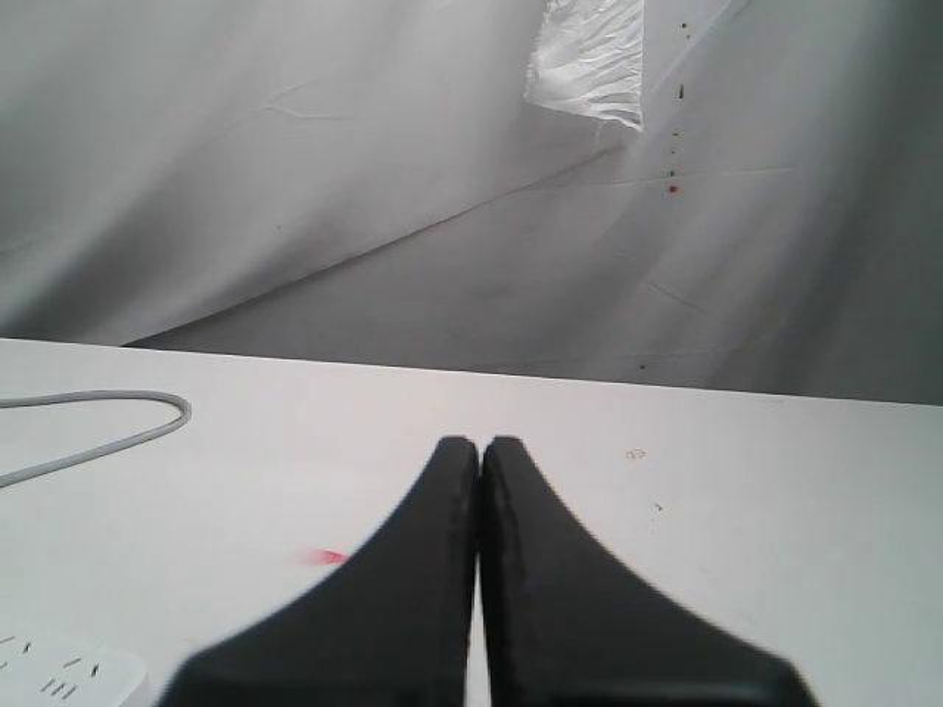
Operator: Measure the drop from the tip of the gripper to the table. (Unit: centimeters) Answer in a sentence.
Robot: The drop is 22.8 cm.
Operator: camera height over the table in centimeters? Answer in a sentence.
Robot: The camera is at 30.2 cm.
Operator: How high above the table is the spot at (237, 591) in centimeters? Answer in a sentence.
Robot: It's 0.0 cm up.
